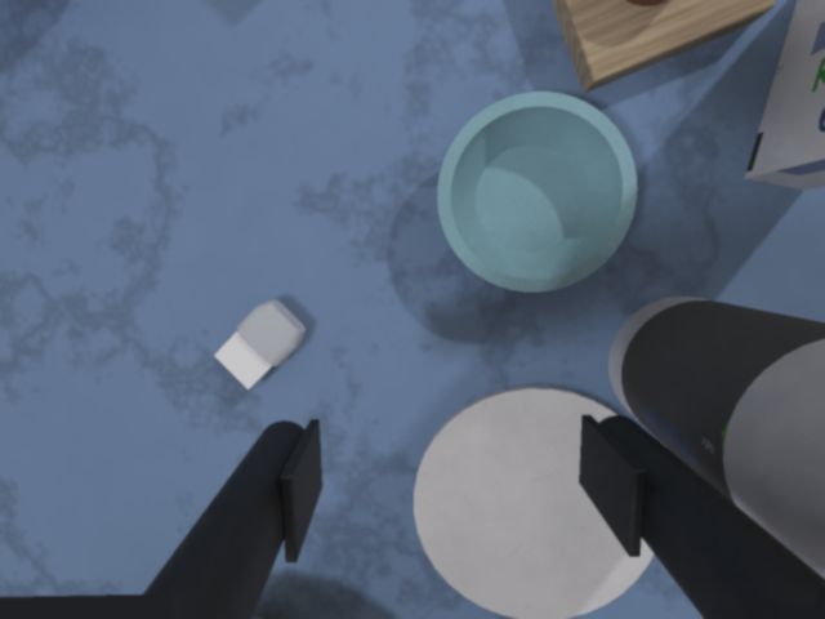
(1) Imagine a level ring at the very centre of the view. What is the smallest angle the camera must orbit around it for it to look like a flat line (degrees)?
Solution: 81
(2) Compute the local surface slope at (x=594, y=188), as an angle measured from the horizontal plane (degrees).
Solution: 55
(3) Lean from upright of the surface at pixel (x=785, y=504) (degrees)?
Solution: 27
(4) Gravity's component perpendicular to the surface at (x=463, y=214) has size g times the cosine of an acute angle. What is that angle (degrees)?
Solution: 59
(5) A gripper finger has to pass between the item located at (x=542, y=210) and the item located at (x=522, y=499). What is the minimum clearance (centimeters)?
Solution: 4
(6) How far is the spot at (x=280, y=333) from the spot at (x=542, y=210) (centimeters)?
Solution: 11
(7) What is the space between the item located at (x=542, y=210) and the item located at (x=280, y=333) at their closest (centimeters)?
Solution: 7
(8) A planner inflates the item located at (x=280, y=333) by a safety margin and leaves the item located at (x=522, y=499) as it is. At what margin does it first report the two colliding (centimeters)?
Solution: 7
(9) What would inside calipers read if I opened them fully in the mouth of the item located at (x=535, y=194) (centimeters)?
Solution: 6
